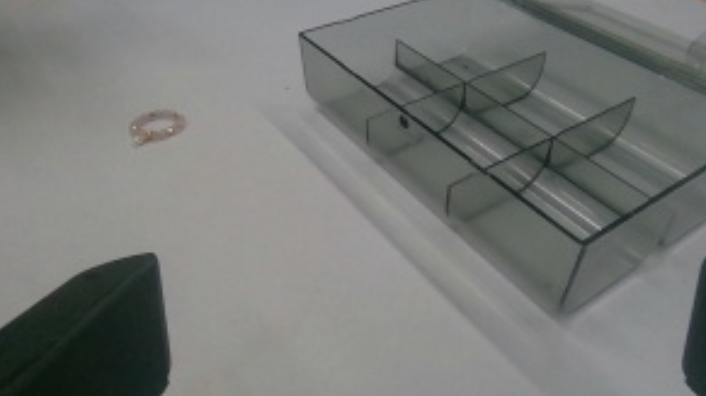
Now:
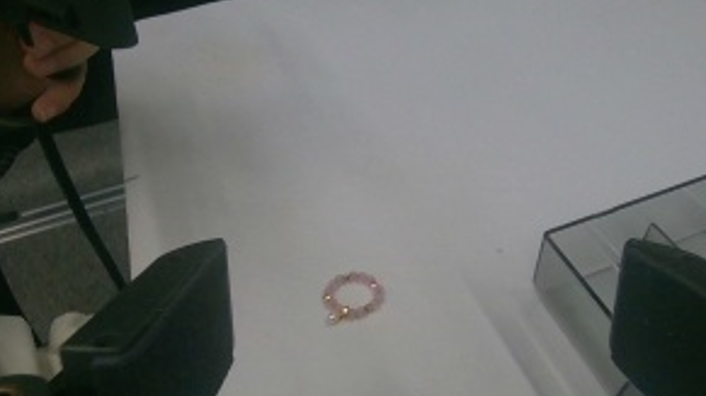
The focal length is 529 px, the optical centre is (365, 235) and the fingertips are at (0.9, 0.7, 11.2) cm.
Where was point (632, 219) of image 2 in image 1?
[378, 29]
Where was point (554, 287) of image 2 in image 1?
[332, 100]
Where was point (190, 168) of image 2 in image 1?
[4, 67]
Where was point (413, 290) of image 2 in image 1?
[211, 117]
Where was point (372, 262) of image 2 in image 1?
[175, 103]
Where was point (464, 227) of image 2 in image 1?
[258, 76]
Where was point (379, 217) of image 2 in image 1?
[183, 77]
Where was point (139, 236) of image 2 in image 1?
out of view
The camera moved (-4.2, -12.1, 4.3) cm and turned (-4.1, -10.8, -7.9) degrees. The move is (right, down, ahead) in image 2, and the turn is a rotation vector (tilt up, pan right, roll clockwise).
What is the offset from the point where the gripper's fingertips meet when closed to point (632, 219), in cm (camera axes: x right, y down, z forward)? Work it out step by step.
Match in image 1: (378, 29)
Lens distortion: small
With the camera's turn undone = (378, 29) rotated by (4.1, 10.8, 7.9) degrees = (514, -11)
Shift in y = -11 − 219 = -230 px
Pixels from centre = -11 − 235 = -246 px
Depth = (focal length × move down − pixels from centre × move ahead) / shift = (529 × (-12.1) − (-246) × 4.3) / (-230) = (-6400.9 − (-1057.8)) / (-230) = -5343.1 / (-230) = 23.2 cm
Right of the camera = (x − centre x) × depth / focal length = (632 − 365) × 23.2 / 529 = 11.7 cm
Down from the camera = (y − centre y) × depth / focal length = (219 − 235) × 23.2 / 529 = -0.7 cm
Offset = (right, down, depth) − fingertips = (11.7, -0.7, 23.2) − (0.9, 0.7, 11.2) = (10.8, -1.4, 12.0) cm
Would the fingertips close on that exact spot? no
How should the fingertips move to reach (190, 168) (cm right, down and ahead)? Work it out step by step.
Match in image 1: (4, 67)
Lens distortion: small
With the camera's turn undone = (4, 67) rotated by (4.1, 10.8, 7.9) degrees = (153, 4)
Shift in y = 4 − 168 = -164 px
Pixels from centre = 4 − 235 = -231 px
Depth = (focal length × move down − pixels from centre × move ahead) / shift = (529 × (-12.1) − (-231) × 4.3) / (-164) = (-6400.9 − (-993.3)) / (-164) = -5407.6 / (-164) = 33.0 cm
Right of the camera = (x − centre x) × depth / focal length = (190 − 365) × 33.0 / 529 = -10.9 cm
Down from the camera = (y − centre y) × depth / focal length = (168 − 235) × 33.0 / 529 = -4.2 cm
Offset = (right, down, depth) − fingertips = (-10.9, -4.2, 33.0) − (0.9, 0.7, 11.2) = (-11.8, -4.9, 21.8) cm
Would the fingertips close on that exact spot? no
